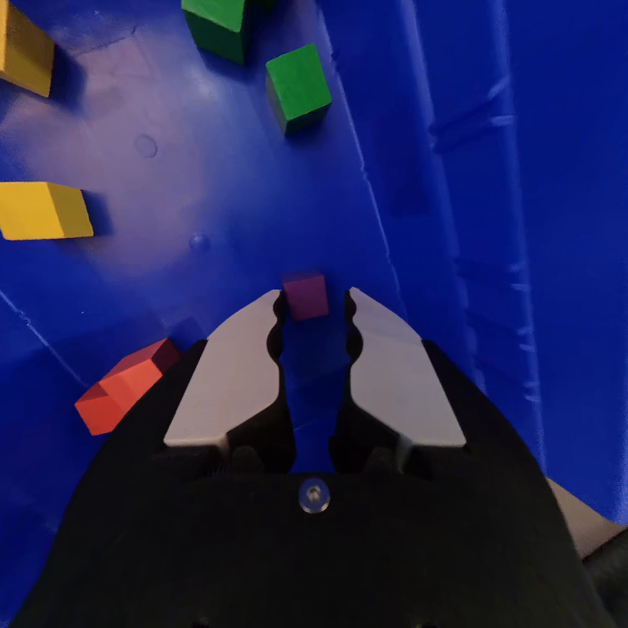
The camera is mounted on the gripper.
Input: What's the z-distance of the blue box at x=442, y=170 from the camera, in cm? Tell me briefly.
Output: From where the picture was taken, the blue box at x=442, y=170 is about 9.0 cm away.
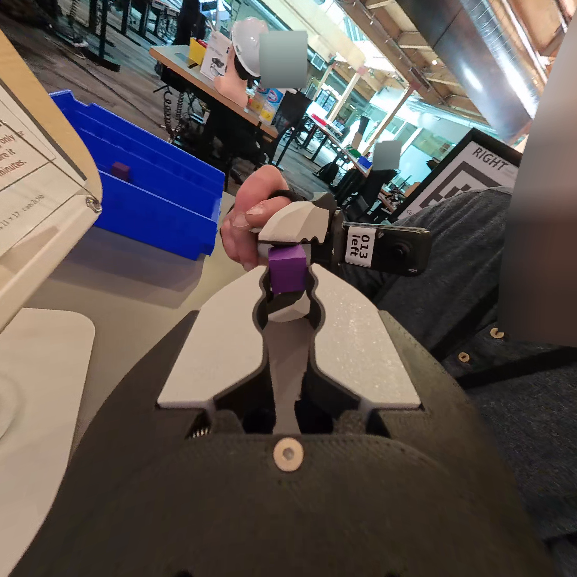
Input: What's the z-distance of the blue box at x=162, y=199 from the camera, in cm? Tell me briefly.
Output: From where the picture was taken, the blue box at x=162, y=199 is about 35.5 cm away.
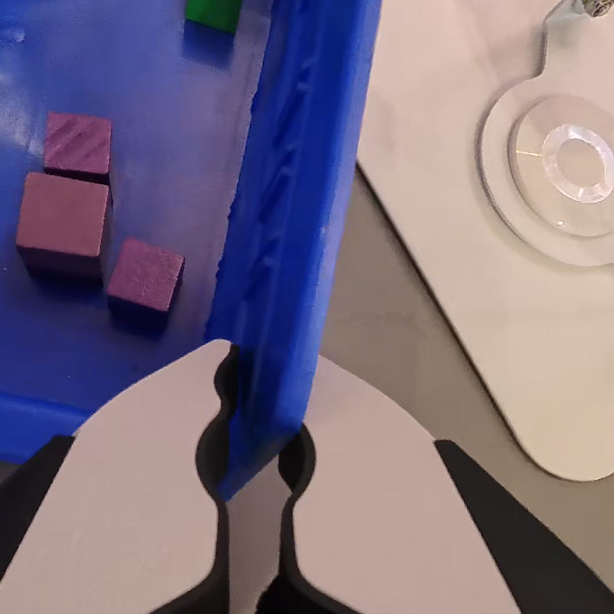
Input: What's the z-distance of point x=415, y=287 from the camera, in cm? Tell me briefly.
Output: From where the picture was taken, point x=415, y=287 is about 22.9 cm away.
